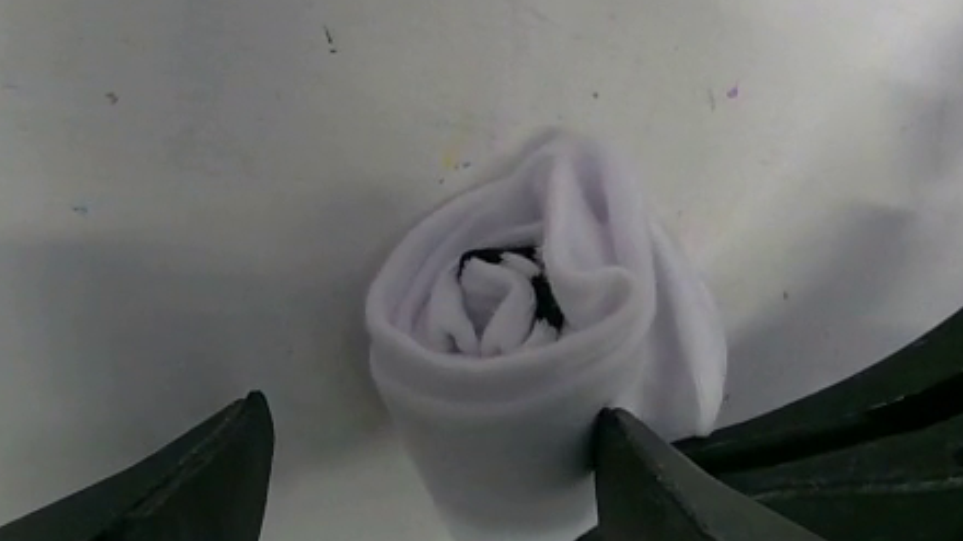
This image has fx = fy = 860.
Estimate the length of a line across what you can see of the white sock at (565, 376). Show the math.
Physical span ≈ 7.0 cm
Endpoints: (418, 470), (704, 288)
Apparent span = √((704 - 418)² + (470 - 288)²) = 339 px
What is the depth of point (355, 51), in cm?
14.2
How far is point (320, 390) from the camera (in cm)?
16.5
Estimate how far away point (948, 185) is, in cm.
25.9
